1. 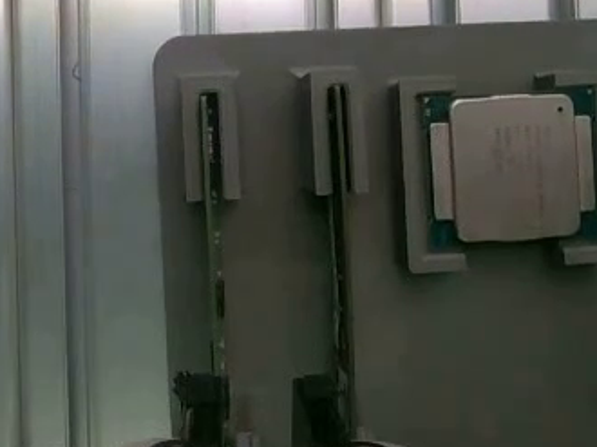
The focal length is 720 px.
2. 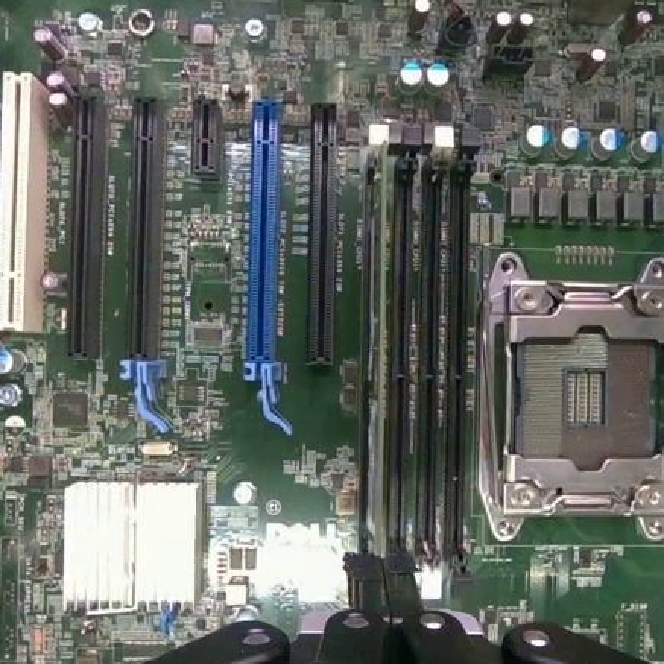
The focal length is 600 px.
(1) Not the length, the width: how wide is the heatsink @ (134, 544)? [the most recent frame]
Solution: 4.4 cm.
